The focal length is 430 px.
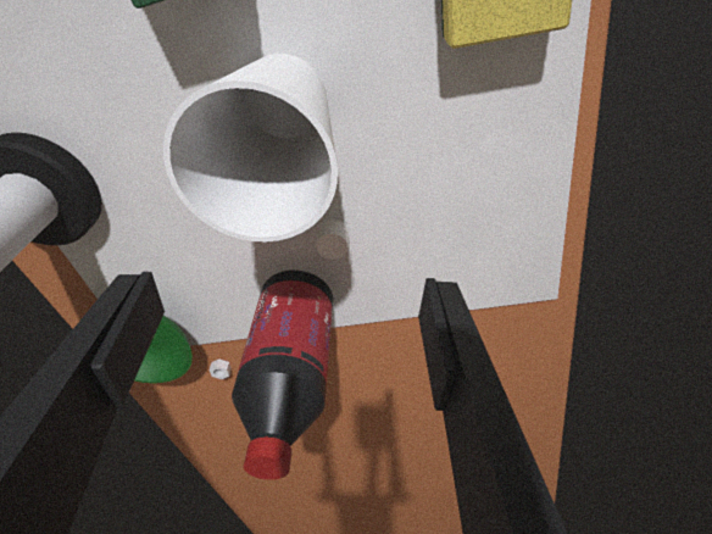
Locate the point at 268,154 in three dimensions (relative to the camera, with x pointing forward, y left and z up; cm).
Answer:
(28.9, 5.9, 7.6)

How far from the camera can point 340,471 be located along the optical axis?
0.61 metres

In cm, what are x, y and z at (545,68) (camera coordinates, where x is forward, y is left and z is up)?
(28.1, -12.3, 12.9)

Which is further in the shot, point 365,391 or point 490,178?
point 365,391

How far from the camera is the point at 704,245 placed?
135.5cm

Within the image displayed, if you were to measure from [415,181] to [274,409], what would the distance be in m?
0.19

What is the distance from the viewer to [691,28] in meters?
0.98

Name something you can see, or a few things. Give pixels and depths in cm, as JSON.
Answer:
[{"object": "cup", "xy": [255, 150], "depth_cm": 28.4}, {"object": "nut", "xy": [220, 368], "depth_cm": 46.2}, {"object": "cylinder", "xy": [333, 239], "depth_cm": 34.1}, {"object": "bottle", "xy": [283, 370], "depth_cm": 30.1}]

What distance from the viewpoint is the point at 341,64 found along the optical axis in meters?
0.28

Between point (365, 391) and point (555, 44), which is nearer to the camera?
point (555, 44)

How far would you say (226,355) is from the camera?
1.523 ft

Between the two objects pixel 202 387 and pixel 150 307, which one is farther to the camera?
pixel 202 387

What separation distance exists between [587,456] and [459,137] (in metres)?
2.34

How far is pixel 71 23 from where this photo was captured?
0.874 feet

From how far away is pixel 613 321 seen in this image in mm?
1563

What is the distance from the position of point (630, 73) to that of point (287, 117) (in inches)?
43.11

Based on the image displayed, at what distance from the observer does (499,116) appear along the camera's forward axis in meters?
0.30

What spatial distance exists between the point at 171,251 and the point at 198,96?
22.1 centimetres
